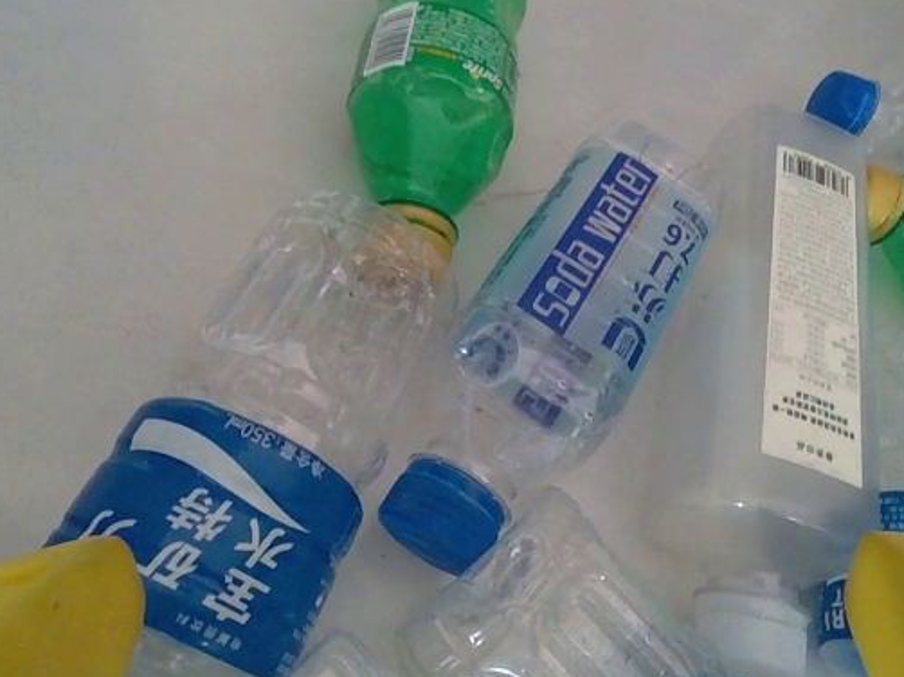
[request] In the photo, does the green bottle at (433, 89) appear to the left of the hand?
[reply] yes
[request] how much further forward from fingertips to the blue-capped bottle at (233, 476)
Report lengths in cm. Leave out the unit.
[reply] 5.3
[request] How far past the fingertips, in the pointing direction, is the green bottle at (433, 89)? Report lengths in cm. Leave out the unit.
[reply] 17.2
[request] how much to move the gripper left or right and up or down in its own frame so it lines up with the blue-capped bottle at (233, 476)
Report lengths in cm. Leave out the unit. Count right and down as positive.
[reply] [-5.6, 2.7]
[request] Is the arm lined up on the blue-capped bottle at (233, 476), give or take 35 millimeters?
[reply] no
